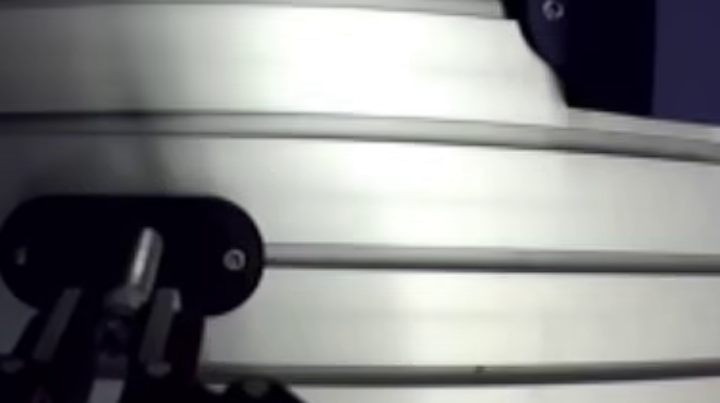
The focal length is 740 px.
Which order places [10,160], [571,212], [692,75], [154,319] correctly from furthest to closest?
[571,212]
[10,160]
[692,75]
[154,319]

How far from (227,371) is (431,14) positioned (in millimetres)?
163

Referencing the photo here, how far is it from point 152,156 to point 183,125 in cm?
1.7

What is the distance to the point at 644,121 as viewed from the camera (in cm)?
29.5

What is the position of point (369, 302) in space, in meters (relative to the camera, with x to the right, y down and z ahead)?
(0.004, 0.040, 0.290)

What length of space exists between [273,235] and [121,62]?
0.287 ft

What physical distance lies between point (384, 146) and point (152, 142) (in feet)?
0.288

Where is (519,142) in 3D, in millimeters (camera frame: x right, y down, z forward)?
(64, -24, 292)

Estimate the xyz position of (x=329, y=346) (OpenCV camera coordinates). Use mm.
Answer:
(-12, 58, 291)

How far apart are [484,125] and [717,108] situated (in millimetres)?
97

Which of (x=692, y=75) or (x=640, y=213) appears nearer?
(x=692, y=75)

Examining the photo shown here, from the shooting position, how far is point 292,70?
0.270m

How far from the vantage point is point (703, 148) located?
303 millimetres

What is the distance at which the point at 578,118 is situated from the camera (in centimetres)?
28.8

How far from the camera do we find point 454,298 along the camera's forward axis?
11.60 inches

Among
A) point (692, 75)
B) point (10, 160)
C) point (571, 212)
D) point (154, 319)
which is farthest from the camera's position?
point (571, 212)

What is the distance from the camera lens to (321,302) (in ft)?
0.944

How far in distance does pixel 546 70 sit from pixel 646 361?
0.454 feet

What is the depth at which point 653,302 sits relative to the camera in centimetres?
30.8

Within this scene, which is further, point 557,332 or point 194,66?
point 557,332

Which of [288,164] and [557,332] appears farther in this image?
[557,332]

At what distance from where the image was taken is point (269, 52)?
0.268 meters

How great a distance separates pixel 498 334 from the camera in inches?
11.80
